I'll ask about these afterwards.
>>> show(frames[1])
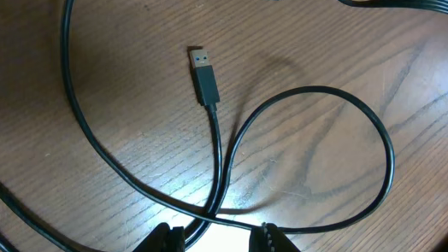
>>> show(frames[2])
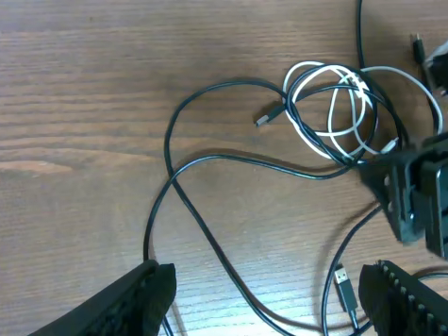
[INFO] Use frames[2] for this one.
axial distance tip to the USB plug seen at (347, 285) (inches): 5.7
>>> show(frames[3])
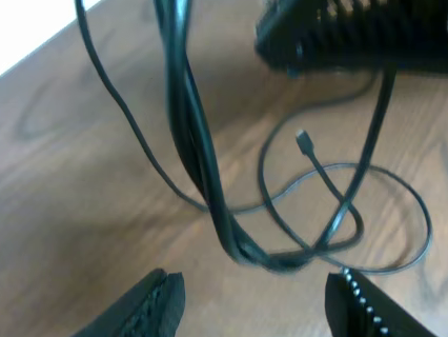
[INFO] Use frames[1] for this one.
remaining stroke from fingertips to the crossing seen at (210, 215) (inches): 3.6
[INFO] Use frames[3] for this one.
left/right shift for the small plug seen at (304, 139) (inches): 2.3 right
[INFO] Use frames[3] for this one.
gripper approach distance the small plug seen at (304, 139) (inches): 12.2
